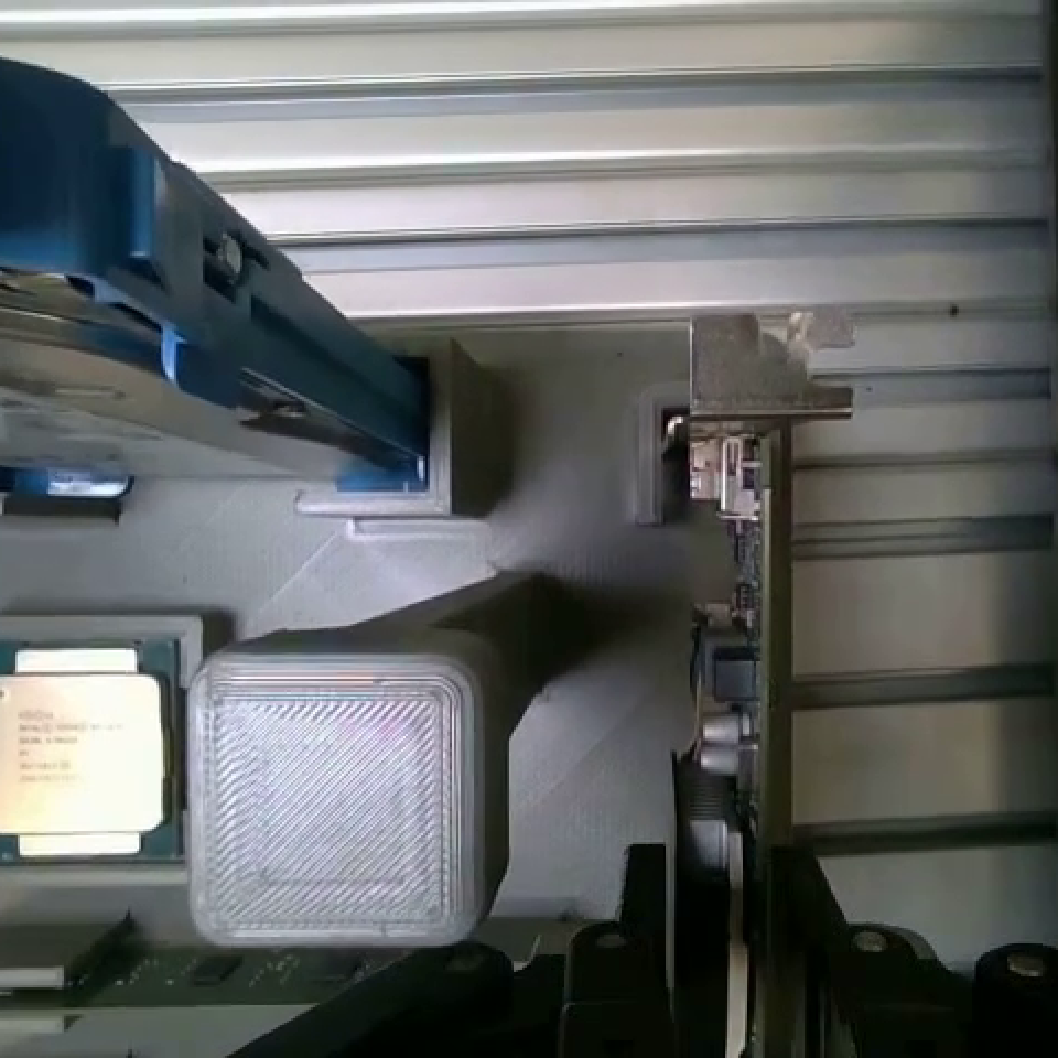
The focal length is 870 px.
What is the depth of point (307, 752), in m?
0.079
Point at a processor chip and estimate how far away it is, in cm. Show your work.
Position in the image: (73, 743)
Endpoints: (73, 673), (73, 834)
Size in pixels = 834 - 673 = 161 px
Actual size ≈ 3.8 cm
Depth = focal length · actual size / size in pixels = 870 · 3.8 / 161 = 20.5 cm
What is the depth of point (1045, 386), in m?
0.225
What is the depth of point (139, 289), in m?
0.076
